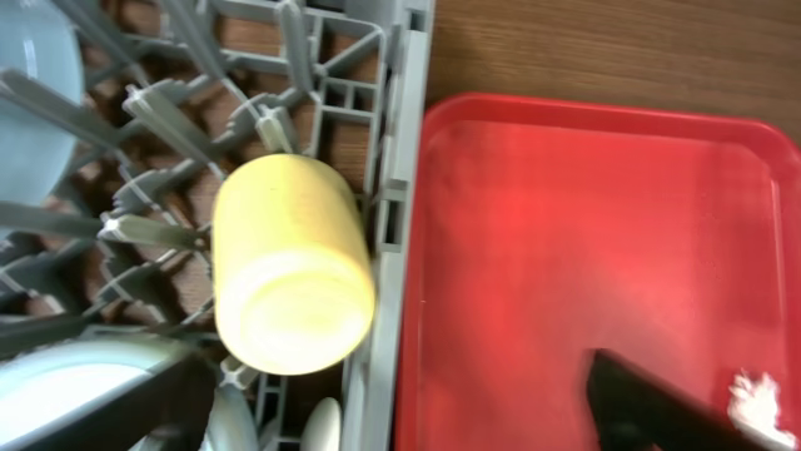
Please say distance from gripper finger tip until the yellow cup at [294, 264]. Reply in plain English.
Distance from the claw tips to the yellow cup at [294, 264] is estimated at 0.057m.
